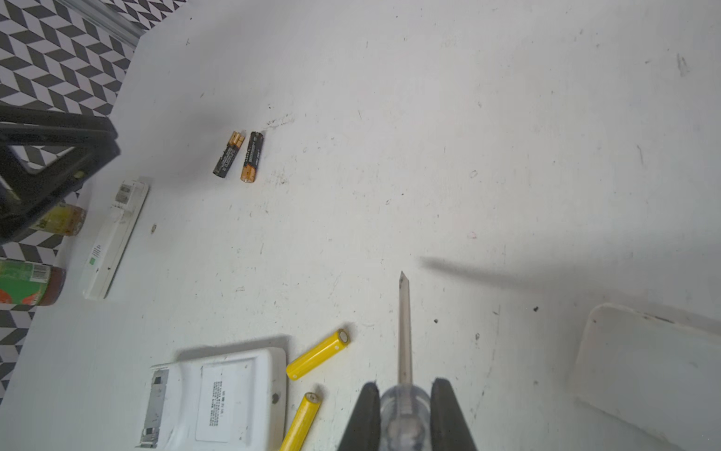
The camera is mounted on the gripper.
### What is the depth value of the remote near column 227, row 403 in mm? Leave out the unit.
210

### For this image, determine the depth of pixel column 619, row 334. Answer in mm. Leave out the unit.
104

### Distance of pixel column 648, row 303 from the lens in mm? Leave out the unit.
104

